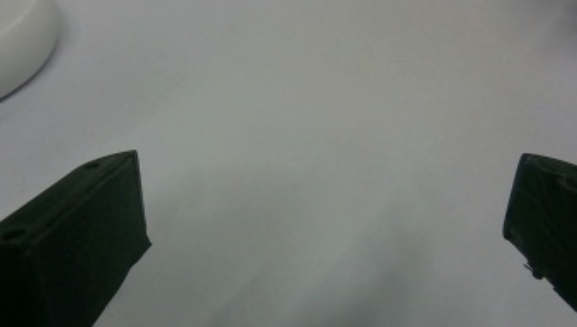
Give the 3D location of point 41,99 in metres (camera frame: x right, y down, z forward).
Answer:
(-0.119, -0.031, 0.176)

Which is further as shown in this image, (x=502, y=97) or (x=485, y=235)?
(x=502, y=97)

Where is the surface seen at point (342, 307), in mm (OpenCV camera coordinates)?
(20, 52, 136)

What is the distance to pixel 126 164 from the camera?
8.2 centimetres

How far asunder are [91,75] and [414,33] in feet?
0.657

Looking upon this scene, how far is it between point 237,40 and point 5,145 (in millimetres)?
129

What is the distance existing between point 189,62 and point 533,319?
0.198m

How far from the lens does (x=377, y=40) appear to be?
23.7 cm

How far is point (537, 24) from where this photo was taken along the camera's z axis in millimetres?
271

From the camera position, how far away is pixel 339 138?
0.183m

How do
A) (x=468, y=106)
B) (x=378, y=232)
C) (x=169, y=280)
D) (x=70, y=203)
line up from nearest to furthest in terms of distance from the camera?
1. (x=70, y=203)
2. (x=169, y=280)
3. (x=378, y=232)
4. (x=468, y=106)

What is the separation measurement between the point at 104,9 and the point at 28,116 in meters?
0.092

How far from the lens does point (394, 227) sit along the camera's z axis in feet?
0.516

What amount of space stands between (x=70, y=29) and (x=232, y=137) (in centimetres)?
12.3

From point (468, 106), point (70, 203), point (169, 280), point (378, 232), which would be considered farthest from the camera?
point (468, 106)

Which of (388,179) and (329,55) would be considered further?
(329,55)

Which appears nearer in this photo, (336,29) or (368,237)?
(368,237)

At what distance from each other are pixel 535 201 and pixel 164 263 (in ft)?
0.388

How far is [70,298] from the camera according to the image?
6.5 centimetres

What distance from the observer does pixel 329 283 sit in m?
0.140

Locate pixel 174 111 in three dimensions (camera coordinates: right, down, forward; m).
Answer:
(-0.056, -0.026, 0.182)

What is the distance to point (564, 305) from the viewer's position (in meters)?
0.146

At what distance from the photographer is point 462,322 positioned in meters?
0.137
